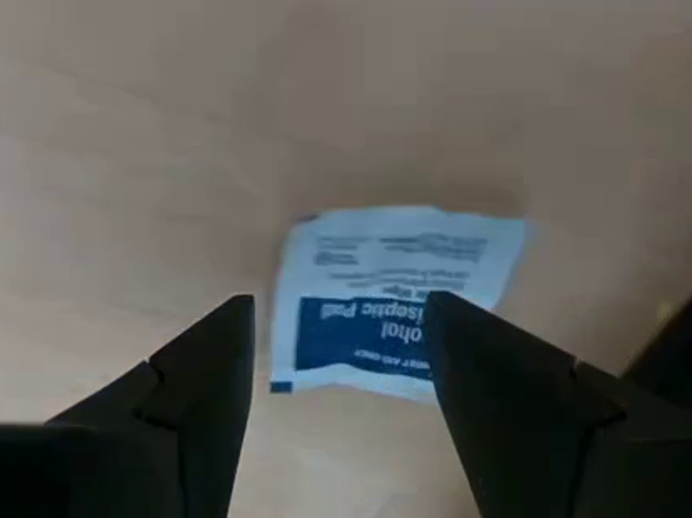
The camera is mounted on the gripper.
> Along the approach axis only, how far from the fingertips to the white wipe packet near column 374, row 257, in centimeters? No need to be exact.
1 centimeter
